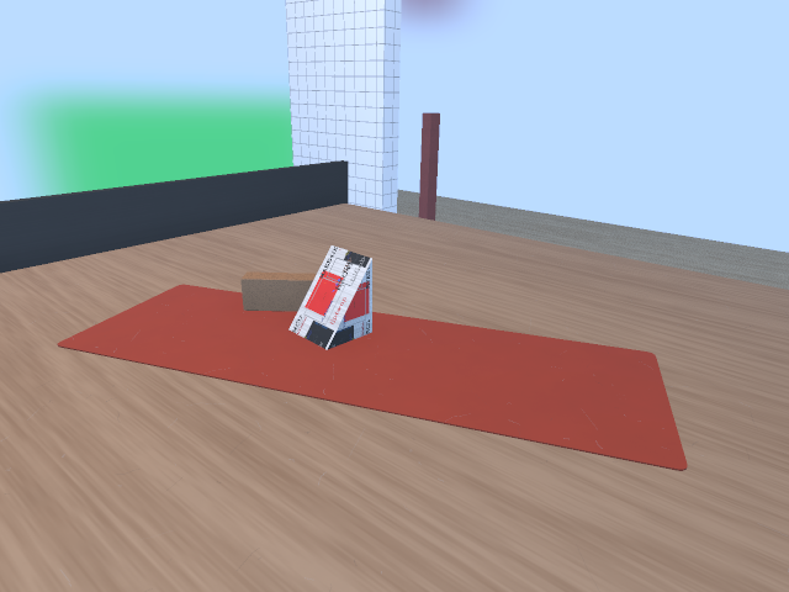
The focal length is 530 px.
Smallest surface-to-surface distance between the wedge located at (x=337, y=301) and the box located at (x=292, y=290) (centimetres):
0.9 centimetres
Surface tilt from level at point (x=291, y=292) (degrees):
90°
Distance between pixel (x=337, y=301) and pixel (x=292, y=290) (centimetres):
9.9 centimetres
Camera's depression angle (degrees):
21°
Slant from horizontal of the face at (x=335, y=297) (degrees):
54°
